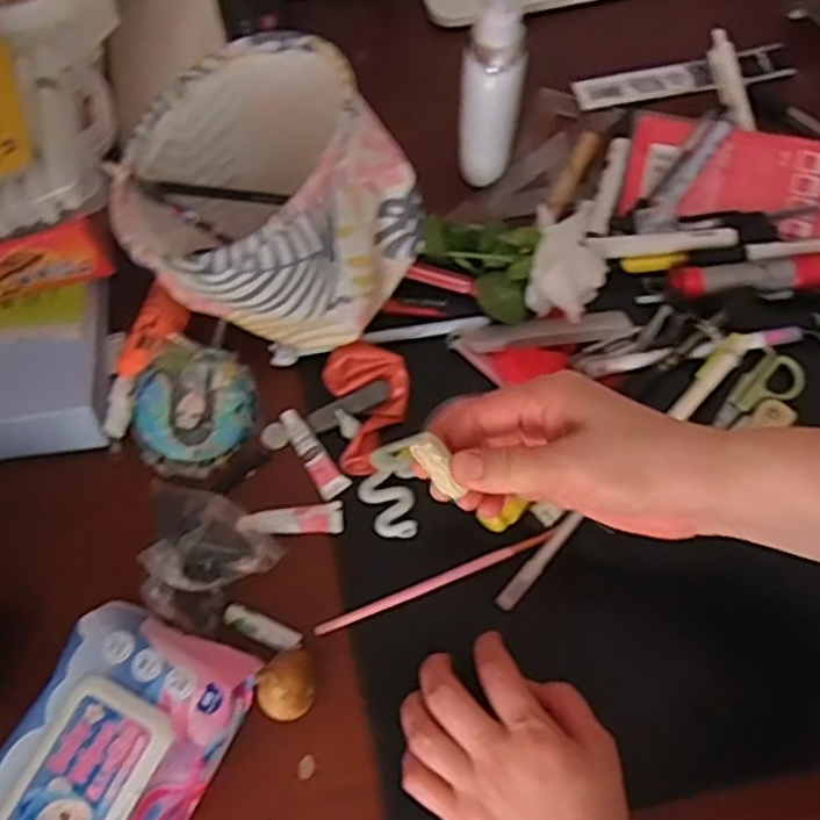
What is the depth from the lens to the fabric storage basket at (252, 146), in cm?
50.3
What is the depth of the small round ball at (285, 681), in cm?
46.3
